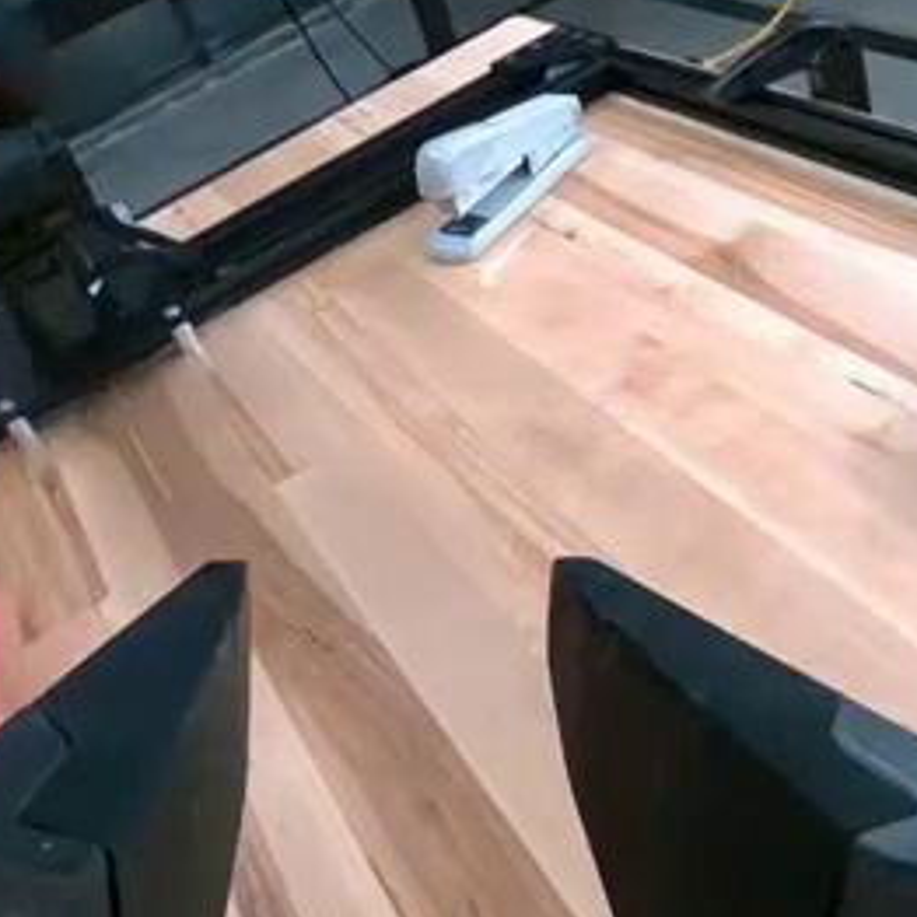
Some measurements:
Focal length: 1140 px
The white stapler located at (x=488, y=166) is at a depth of 62.7 centimetres.
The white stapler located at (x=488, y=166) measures 5.6 centimetres across.
